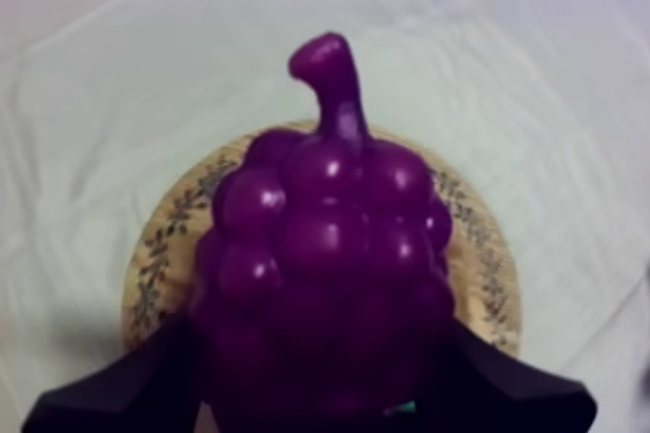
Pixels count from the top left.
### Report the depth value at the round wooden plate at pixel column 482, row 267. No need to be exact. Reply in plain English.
I'd estimate 14 in.

